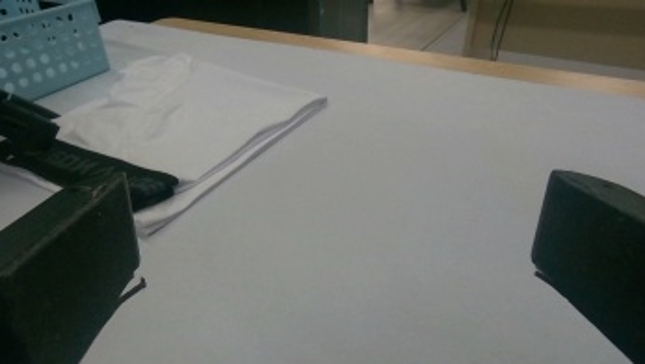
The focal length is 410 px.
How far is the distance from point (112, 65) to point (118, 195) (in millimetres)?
513

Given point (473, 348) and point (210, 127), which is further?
point (210, 127)

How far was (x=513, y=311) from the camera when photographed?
0.198 m

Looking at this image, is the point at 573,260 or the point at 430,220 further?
the point at 430,220

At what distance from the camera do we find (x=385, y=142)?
33.4cm

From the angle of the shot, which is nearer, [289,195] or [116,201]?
[116,201]

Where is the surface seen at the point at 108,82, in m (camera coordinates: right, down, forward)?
(-0.252, -0.117, 0.466)

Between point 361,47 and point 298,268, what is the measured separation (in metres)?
0.445

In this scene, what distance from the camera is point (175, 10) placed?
1.077 metres

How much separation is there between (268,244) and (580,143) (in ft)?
0.828

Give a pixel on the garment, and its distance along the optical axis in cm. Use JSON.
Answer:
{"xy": [181, 110], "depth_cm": 39.6}

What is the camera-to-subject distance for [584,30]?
1329 millimetres

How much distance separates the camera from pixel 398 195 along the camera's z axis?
0.276 metres

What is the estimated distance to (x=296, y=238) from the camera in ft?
0.808

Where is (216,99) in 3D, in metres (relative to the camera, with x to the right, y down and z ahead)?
(-0.110, -0.085, 0.416)

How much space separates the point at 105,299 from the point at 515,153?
12.12 inches

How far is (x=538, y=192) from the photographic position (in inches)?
10.74

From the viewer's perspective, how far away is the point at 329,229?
0.828ft
